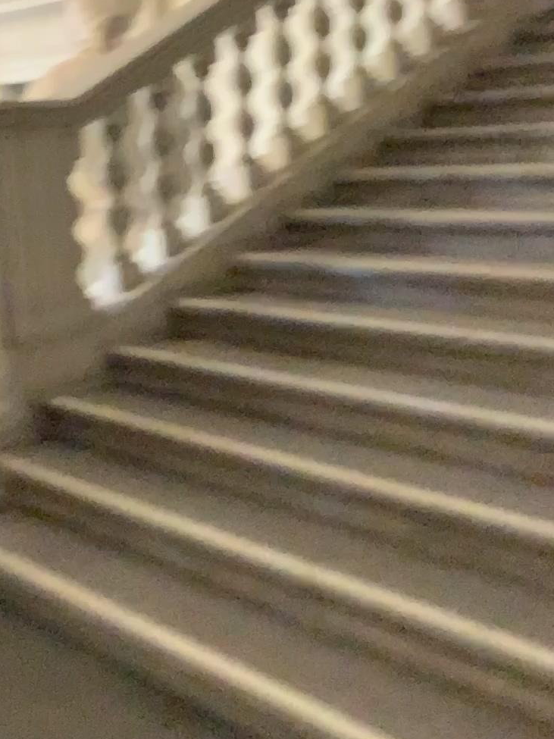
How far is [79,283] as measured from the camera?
189 inches

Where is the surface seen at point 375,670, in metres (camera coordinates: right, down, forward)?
(0.23, 0.70, 2.86)

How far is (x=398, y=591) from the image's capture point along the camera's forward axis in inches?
117

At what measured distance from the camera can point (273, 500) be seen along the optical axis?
3.57m

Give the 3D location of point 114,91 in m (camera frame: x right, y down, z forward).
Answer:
(-0.65, -1.11, 4.86)

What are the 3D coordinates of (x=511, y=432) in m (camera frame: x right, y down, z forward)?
(0.64, 0.17, 3.39)

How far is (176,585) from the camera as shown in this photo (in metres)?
3.45

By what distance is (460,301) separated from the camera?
4.07 m

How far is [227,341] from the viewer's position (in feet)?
15.0

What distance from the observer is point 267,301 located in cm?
473

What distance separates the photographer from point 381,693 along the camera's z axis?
2746mm

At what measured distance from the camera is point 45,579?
352cm

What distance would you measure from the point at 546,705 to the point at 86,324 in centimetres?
274
